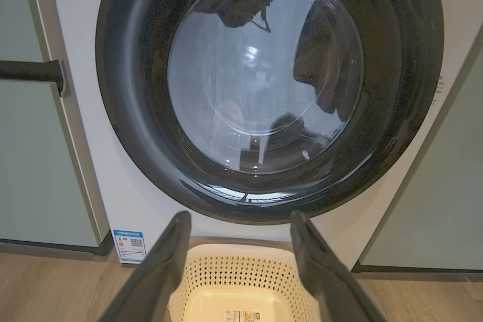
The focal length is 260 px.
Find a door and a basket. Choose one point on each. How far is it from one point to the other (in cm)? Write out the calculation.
Door: pixel (132, 131), depth ≈ 39.7 cm
Basket: pixel (243, 263), depth ≈ 60.0 cm
Offset in the image plane ≈ 32.0 cm
Depth offset = 60.0 - 39.7 = 20.3 cm
Straight-line distance = sqrt(offset in the image plane^2 + depth offset^2) = sqrt(32.0^2 + 20.3^2) = 37.9 cm
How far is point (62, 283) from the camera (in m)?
0.616
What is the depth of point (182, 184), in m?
0.457
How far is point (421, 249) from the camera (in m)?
0.603
